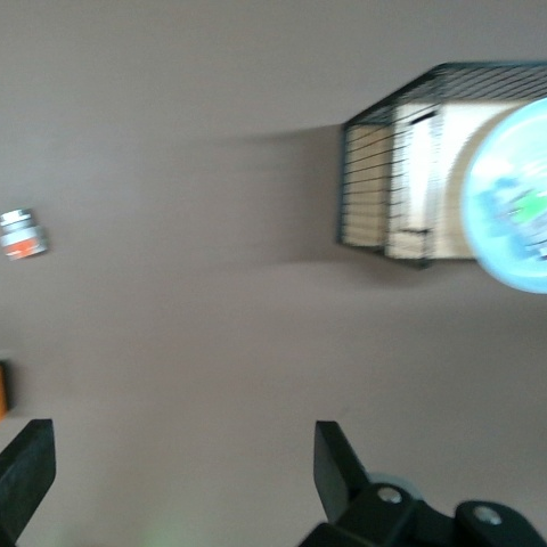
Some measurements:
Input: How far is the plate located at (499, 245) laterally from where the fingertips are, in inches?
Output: It comes to 11.5 in to the right.
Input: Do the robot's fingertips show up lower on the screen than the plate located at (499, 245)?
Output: Yes.
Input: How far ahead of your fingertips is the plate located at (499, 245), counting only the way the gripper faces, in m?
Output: 0.273 m along the approach axis.
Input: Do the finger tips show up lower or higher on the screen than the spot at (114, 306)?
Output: The finger tips are lower in the image.
